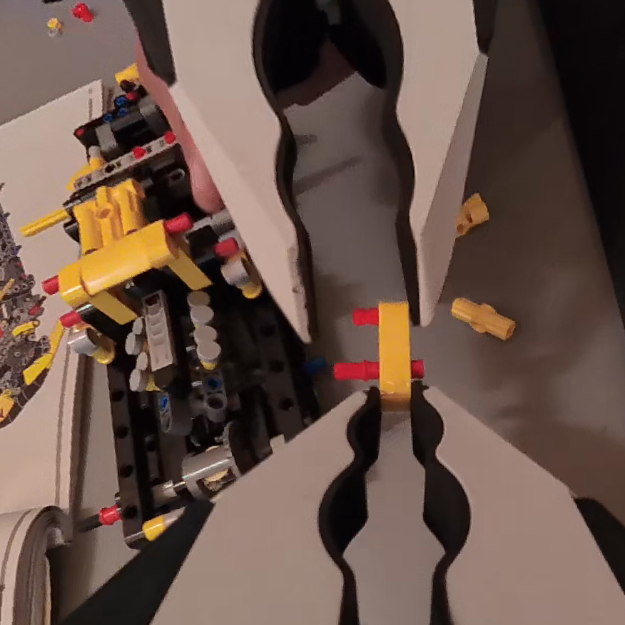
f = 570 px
Q1. Estimate how far from the lens the spot at (x=586, y=299) is. Give it in centimeters. Number only.
A1. 20.1

Q2. Give the depth of the spot at (x=366, y=557) relative to the camera. Give it in centimeters. Number only.
A2. 18.4

Q3. The spot at (x=262, y=66) is how far from the camera? Give it in centimeters. Number only.
A3. 15.1

Q4. Could you tell me how far apart the spot at (x=618, y=228) and the spot at (x=366, y=557) really are? Give it in centimeters. Number only.
A4. 14.4

Q5. Distance of the spot at (x=324, y=135) from the lens? Give it in centimeters. Number only.
A5. 30.2

Q6. the depth at the spot at (x=435, y=399)? Give it in centimeters. Number only.
A6. 12.0

Q7. Depth of the spot at (x=618, y=228) from the viewer? Give it in centimeters. Number only.
A7. 19.6

Q8. What distance separates the spot at (x=199, y=100) from the camera? Give it in centimeters. Number only.
A8. 15.0

